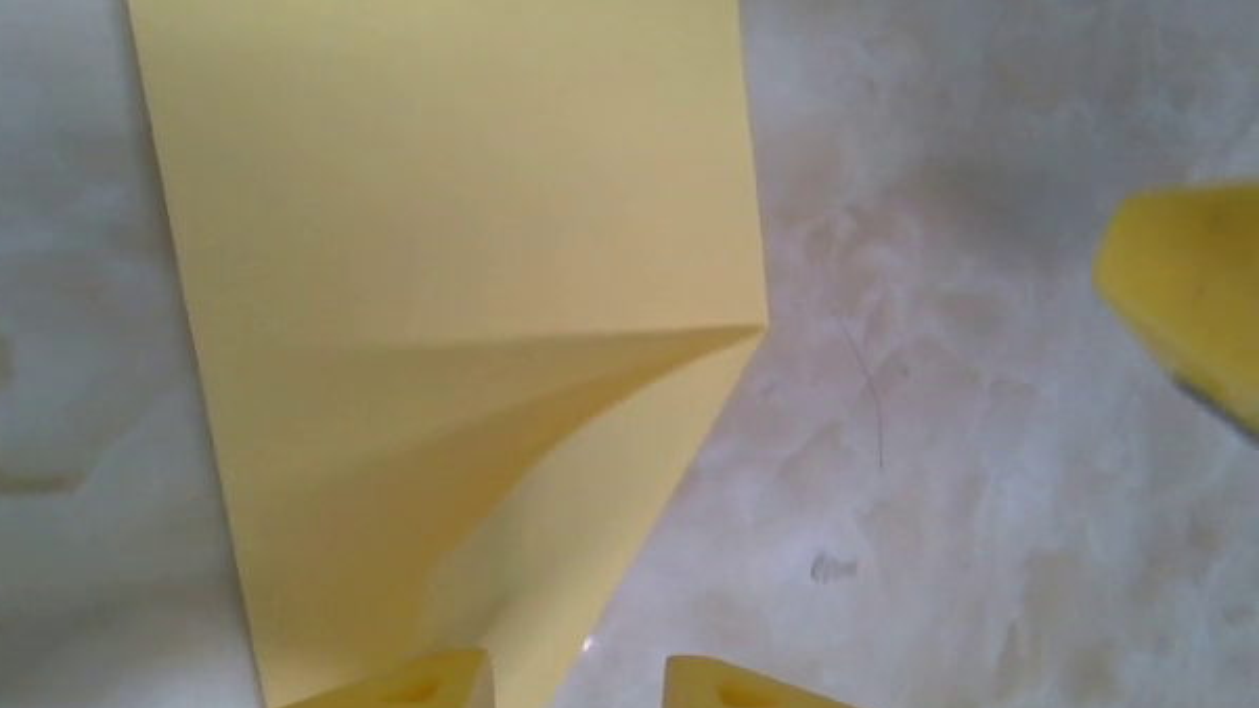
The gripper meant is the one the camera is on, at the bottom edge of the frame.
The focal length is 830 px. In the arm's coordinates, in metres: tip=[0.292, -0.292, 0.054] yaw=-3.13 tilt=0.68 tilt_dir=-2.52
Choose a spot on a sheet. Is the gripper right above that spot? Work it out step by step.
Sheet: at (464, 195)
Spot straight below the gripper: (436, 592)
Gap right in the image ≈ 0.005 m
Gap up in the image ≈ 0.060 m
Image right, in the arm's axes = (cos(yaw), sin(yaw)) = (cos(-3.13), sin(-3.13)) = (-1.000, -0.012)
Image up, in the arm's axes = (-sin(yaw), cos(yaw)) = (0.012, -1.000)
Move = gap right × image right + gap up × image up = 0.005 × (-1.000, -0.012) + 0.060 × (0.012, -1.000) = (-0.004, -0.060) m
Goal = tip + move = (0.292, -0.292) + (-0.004, -0.060) = (0.288, -0.352) m
Distance to move = √((-0.004)² + (-0.060)²) = 0.060 m
Lined up (within 0.02 m)? 0.060 ≥ 0.02, so no
